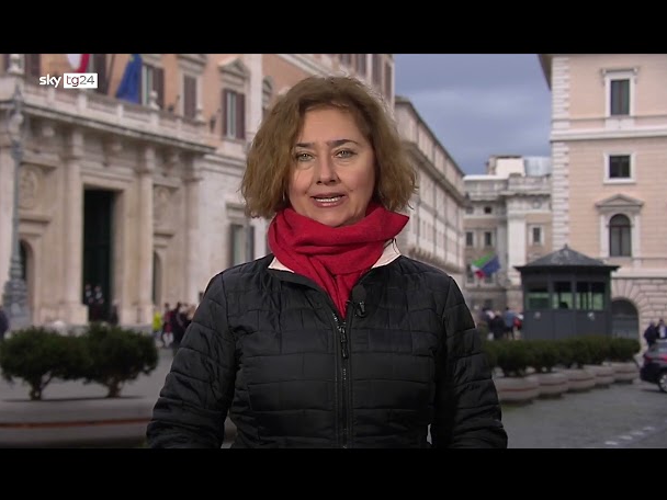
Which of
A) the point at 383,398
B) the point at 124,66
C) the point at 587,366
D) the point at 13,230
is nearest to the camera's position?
the point at 383,398

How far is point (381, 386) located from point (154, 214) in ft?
96.1

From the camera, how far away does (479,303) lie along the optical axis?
117 ft

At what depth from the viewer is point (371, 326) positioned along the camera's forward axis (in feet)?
7.57

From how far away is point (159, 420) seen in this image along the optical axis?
230 cm

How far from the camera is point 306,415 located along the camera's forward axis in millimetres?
2261

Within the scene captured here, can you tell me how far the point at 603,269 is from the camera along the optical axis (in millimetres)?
20949

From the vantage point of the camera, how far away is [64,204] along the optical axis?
2677cm

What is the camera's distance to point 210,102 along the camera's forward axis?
3303cm

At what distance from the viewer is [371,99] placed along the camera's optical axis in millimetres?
2471

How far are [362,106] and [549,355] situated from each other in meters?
14.2

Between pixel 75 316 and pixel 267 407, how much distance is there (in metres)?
24.9

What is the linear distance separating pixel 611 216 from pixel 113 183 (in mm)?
13460

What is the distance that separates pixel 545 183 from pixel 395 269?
4007 cm

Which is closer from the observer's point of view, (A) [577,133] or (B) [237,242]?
(A) [577,133]

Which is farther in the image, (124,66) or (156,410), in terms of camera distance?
(124,66)

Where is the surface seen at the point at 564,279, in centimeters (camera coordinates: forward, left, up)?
(2099, -465, -59)

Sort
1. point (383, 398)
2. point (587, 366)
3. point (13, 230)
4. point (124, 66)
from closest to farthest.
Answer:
point (383, 398)
point (587, 366)
point (13, 230)
point (124, 66)

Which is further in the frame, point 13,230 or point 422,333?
point 13,230

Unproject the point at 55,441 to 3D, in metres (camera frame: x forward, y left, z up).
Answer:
(8.05, 2.15, -1.48)

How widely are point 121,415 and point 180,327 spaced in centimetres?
1266

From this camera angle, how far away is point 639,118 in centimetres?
2613

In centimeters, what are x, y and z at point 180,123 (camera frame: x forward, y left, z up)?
(3123, 459, 380)
